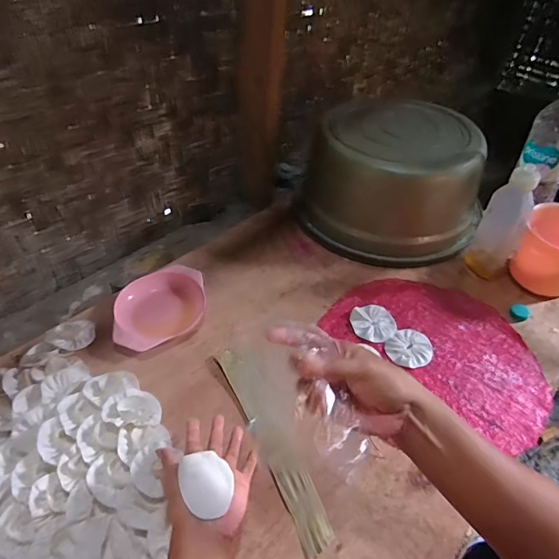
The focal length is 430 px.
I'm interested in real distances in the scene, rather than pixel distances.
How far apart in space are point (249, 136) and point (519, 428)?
775 mm

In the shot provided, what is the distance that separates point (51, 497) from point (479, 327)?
674 millimetres

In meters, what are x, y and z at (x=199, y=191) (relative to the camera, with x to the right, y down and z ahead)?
(-0.194, -0.214, 1.047)

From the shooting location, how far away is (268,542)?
1.651 feet

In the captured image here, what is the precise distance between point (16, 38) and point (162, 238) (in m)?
0.52

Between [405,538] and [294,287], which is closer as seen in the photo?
[405,538]

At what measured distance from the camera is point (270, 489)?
54.1 centimetres

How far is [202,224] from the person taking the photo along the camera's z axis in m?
1.14

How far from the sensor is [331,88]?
3.840 ft

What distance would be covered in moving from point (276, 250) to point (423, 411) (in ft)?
1.78

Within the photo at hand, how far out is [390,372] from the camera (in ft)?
1.24

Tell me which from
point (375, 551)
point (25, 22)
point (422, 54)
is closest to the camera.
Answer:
point (375, 551)

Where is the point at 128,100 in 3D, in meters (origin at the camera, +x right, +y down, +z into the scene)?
(-0.280, -0.331, 0.801)

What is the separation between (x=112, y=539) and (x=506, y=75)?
2.12 m

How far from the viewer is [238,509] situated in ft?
1.45

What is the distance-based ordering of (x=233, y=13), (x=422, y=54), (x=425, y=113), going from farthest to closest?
(x=422, y=54) > (x=425, y=113) > (x=233, y=13)

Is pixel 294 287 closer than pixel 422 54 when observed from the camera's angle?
Yes

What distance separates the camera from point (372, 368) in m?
0.37

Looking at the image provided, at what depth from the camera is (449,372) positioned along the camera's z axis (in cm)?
67.6

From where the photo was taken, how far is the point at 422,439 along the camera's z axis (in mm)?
379

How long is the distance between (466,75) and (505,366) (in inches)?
67.64

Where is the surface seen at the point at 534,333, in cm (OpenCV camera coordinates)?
(43.2, 9.2, 73.1)
